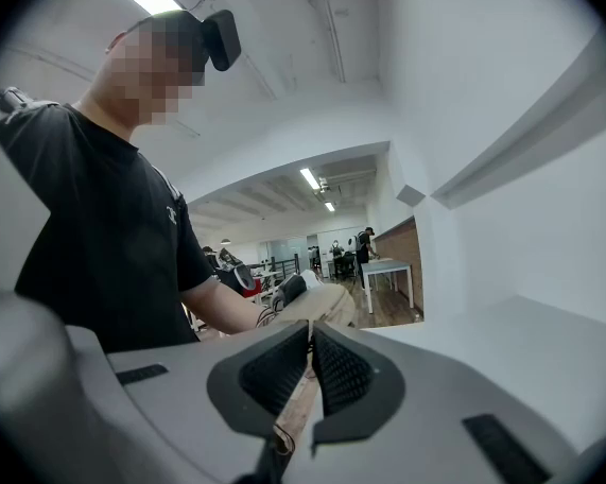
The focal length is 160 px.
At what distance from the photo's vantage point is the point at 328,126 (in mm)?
1570

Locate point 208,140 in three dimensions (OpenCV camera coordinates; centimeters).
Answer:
(-152.9, -162.7, 213.1)

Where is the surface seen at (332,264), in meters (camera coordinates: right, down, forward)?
(0.948, 0.732, 5.016)

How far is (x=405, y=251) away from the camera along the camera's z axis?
257.7cm

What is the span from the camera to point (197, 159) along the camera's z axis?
219.4cm

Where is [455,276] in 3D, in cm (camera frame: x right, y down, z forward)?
(130.0, 29.4, 102.1)

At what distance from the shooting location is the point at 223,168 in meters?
1.998

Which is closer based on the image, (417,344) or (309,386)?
(417,344)

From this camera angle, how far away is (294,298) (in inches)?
6.93

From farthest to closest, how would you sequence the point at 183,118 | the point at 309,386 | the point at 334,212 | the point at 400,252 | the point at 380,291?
the point at 334,212, the point at 380,291, the point at 400,252, the point at 183,118, the point at 309,386

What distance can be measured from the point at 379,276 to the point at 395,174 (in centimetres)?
414.2

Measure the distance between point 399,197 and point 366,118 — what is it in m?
0.965

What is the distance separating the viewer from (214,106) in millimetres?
1848

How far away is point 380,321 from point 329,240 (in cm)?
316.2

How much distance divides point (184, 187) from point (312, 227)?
3.715m

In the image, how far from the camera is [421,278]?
1.953 m

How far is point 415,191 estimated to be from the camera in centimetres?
122.9

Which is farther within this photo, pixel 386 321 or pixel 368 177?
pixel 368 177

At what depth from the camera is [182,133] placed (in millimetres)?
2143

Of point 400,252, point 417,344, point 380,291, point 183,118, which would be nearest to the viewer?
point 417,344

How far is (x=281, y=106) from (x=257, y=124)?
405 mm

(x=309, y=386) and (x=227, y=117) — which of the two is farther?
(x=227, y=117)

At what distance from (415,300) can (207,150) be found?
417.8 centimetres
